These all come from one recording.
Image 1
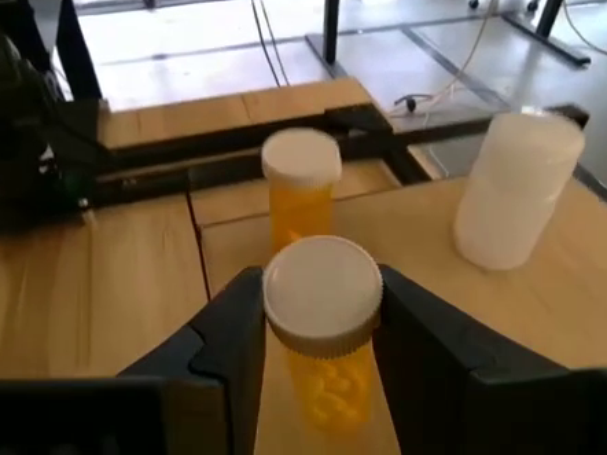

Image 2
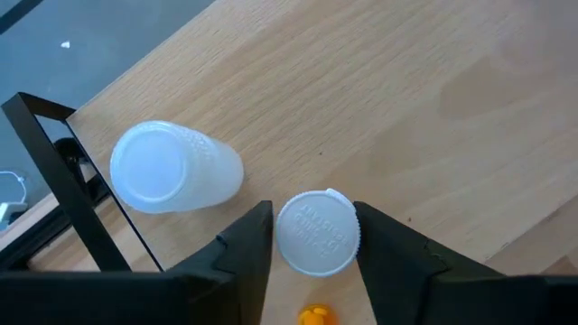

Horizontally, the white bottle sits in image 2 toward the left.
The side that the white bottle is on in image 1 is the right.
